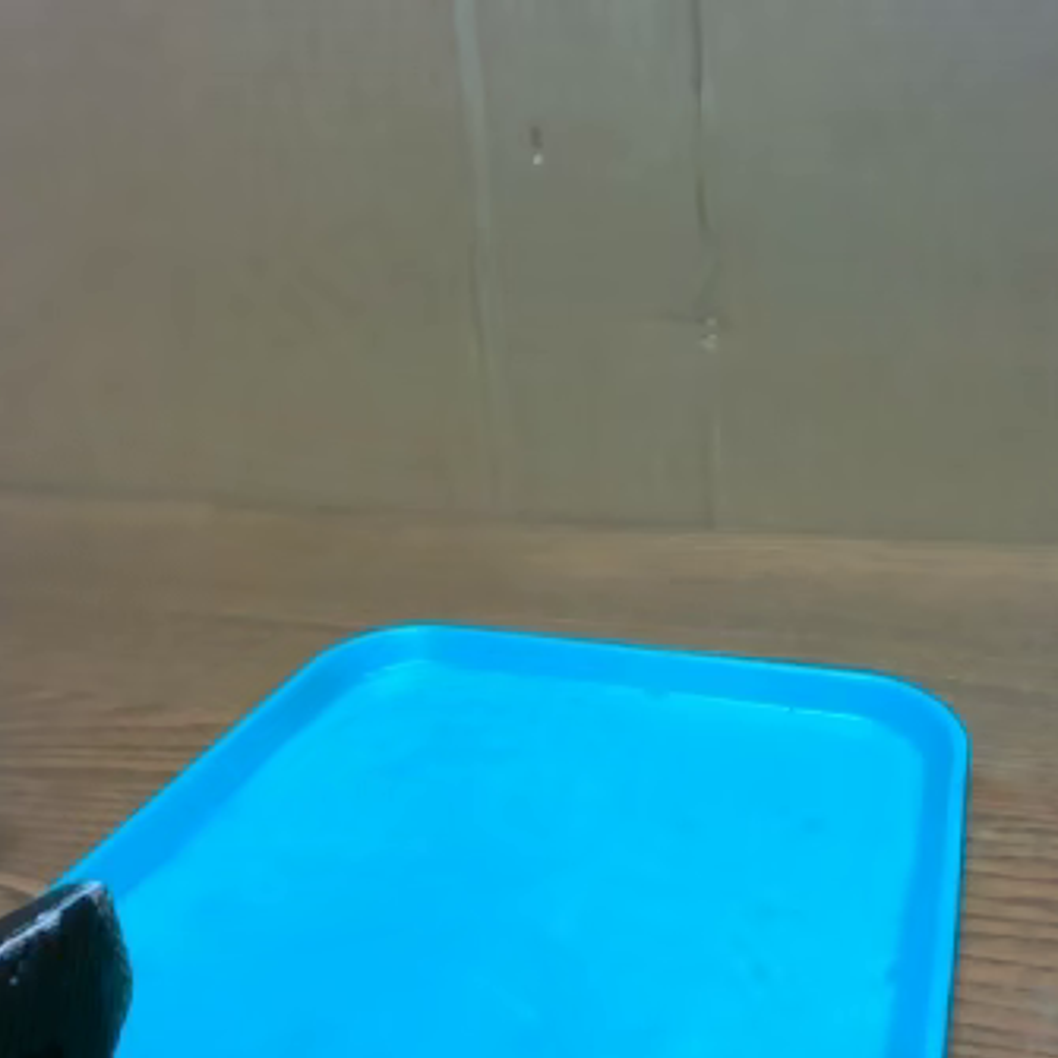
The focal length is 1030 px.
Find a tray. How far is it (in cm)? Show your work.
Location: (538, 885)
Opposite edges: (99, 881), (958, 881)
Size in the image = 958 - 99 = 859 px
Actual size ≈ 30.3 cm
Distance = focal length · actual size / size in the image = 1030 · 30.3 / 859 = 36.3 cm
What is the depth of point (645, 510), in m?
0.656
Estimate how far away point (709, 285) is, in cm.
58.3
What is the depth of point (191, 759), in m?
0.455
